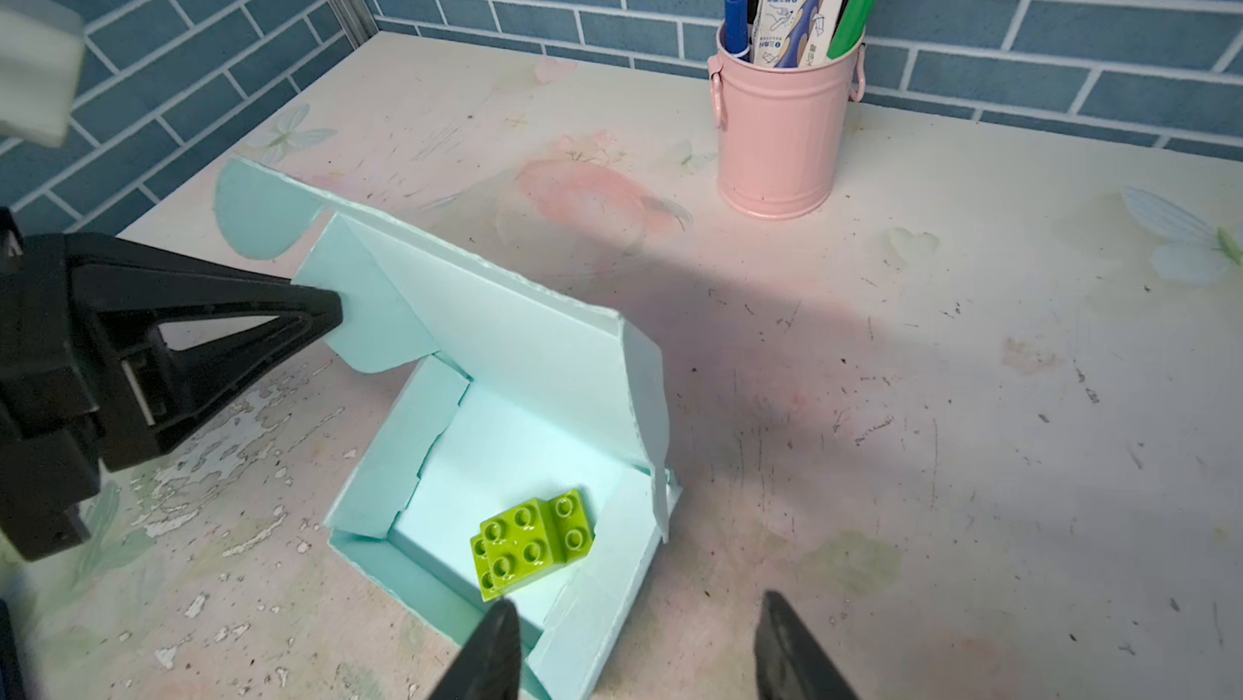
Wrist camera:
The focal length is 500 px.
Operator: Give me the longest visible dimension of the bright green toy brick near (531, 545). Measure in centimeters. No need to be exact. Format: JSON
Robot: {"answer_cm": 6}
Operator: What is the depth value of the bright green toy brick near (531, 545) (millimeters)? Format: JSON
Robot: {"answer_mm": 252}
